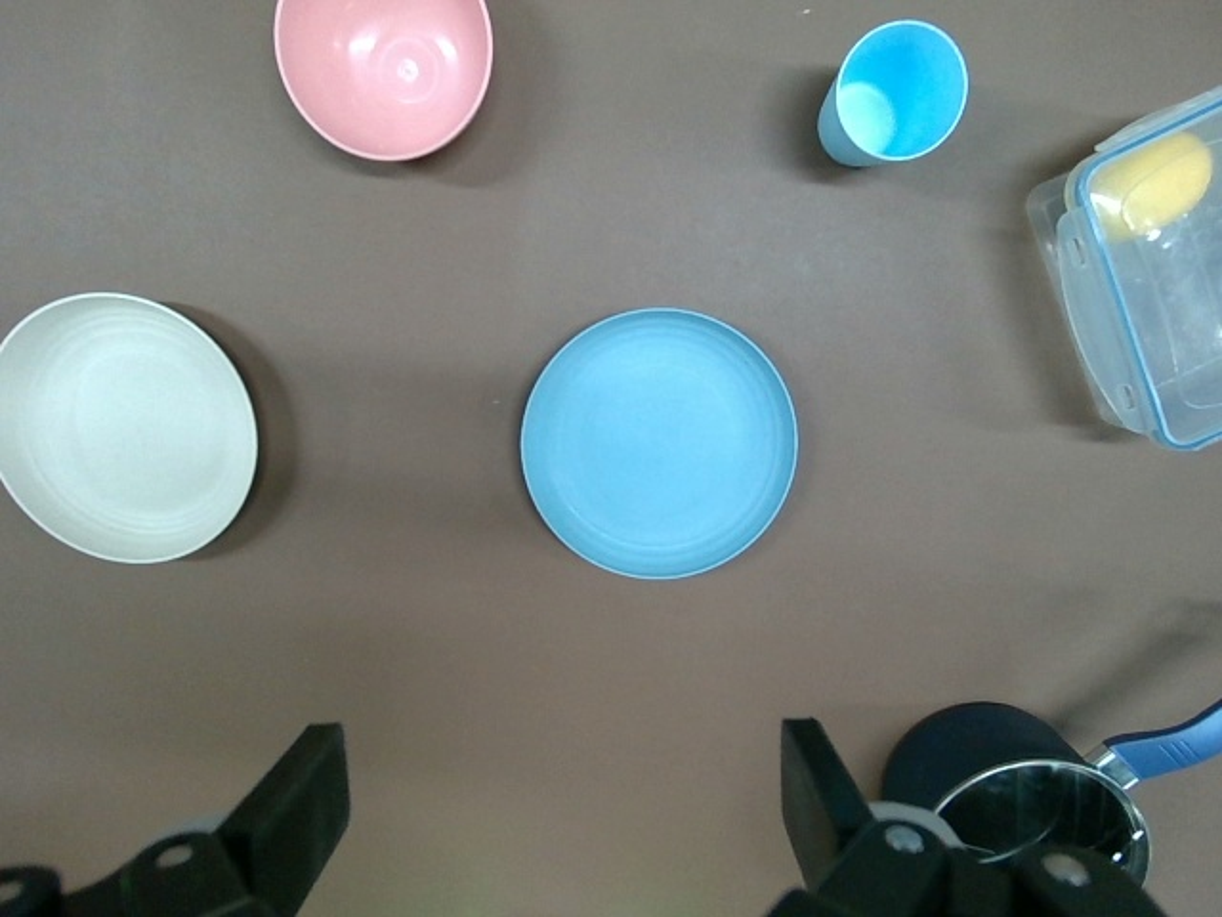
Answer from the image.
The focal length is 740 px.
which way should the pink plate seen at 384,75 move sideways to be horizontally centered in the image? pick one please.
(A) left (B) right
(B) right
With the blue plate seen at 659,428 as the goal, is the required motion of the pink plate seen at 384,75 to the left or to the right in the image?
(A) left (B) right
(B) right
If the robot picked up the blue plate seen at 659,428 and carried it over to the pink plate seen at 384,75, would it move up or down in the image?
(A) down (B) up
(B) up
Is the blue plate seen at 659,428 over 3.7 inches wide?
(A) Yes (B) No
(A) Yes
